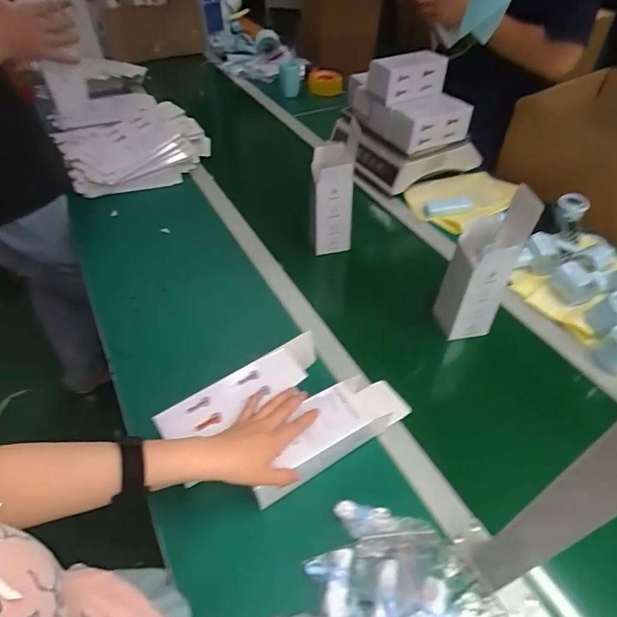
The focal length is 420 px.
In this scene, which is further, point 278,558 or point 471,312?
point 471,312

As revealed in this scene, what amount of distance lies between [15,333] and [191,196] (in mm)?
1073

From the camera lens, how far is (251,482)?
0.459 metres

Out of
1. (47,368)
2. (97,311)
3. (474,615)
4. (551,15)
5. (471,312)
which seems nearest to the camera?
(474,615)

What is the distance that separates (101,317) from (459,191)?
34.26 inches

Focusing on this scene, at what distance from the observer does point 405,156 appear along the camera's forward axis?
94.2 cm

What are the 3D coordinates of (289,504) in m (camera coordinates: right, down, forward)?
(-0.024, 0.247, 0.537)

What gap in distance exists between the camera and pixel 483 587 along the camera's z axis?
0.455m

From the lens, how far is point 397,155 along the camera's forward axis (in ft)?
3.159

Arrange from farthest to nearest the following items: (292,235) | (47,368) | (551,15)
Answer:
(47,368) > (292,235) > (551,15)

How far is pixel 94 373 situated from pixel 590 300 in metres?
1.463

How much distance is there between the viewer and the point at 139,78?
4.716 ft

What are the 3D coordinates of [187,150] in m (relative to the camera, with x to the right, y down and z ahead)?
(-0.309, -0.404, 1.083)

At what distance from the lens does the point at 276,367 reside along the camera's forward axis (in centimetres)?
58.8

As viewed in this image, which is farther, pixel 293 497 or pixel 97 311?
pixel 97 311

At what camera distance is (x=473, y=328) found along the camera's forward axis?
0.704m

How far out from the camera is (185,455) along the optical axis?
436 millimetres

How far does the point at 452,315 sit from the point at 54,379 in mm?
1443

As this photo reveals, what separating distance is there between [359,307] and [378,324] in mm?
78

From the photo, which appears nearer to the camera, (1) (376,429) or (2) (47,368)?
(1) (376,429)

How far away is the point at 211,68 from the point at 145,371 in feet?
4.314

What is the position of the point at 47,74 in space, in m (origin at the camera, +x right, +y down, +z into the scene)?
(-0.489, -0.439, 0.799)

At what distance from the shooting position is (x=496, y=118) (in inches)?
40.80
